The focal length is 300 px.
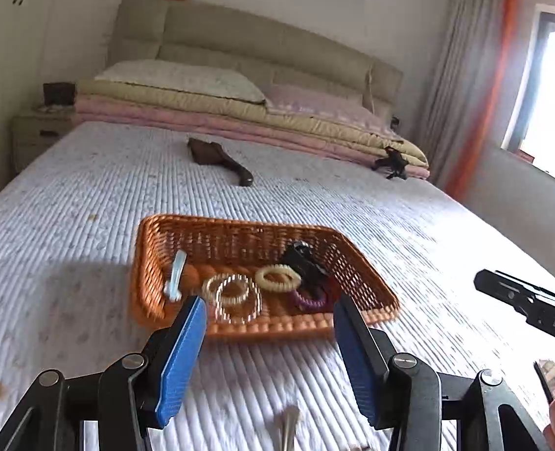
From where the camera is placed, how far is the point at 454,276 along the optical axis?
58.3 cm

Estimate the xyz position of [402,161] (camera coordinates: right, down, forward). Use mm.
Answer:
(580, -298, 1302)

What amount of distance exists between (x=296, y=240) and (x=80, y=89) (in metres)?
1.04

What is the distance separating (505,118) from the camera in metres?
1.55

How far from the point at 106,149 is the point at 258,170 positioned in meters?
0.43

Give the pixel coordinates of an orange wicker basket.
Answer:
[161, 260]

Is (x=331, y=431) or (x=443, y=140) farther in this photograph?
(x=443, y=140)

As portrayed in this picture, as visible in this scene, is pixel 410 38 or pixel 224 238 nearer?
pixel 224 238

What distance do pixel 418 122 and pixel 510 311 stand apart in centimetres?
207.8

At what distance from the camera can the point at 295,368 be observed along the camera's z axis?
29.0 centimetres

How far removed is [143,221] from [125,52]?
1.49 meters

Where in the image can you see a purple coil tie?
[308,302]

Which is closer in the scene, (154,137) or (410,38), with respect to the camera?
(154,137)

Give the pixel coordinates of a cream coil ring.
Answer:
(277, 279)

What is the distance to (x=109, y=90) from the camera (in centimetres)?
91.2

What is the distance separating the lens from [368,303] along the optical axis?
35.9cm

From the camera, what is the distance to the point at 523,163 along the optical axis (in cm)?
144.9

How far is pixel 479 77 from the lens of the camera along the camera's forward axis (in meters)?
1.62

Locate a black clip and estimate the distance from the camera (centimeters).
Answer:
(394, 163), 133.8 centimeters

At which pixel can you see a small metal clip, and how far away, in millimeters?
(287, 429), 218 millimeters

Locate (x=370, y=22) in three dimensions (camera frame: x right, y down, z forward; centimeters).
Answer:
(66.2, -141.9, 170.2)

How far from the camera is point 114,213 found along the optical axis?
446 millimetres
